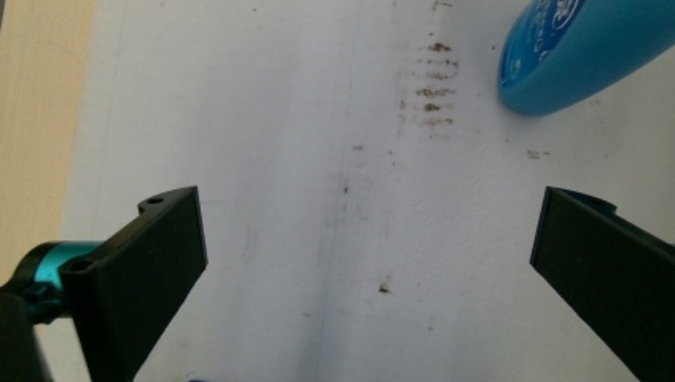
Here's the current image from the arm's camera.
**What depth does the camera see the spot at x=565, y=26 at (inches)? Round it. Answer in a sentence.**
Along the camera's viewing axis, the spot at x=565, y=26 is 7 in out.

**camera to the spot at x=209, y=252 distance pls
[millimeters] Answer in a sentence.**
The distance from the camera to the spot at x=209, y=252 is 253 mm.

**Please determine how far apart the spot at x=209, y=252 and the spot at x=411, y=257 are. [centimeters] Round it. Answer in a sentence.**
Measured point to point, the spot at x=209, y=252 and the spot at x=411, y=257 are 15 cm apart.

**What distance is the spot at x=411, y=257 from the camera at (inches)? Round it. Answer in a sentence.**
From where the picture was taken, the spot at x=411, y=257 is about 10 in away.

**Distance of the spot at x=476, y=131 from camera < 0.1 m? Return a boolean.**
false

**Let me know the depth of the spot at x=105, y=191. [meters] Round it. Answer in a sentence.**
From the viewpoint of this photo, the spot at x=105, y=191 is 0.26 m away.

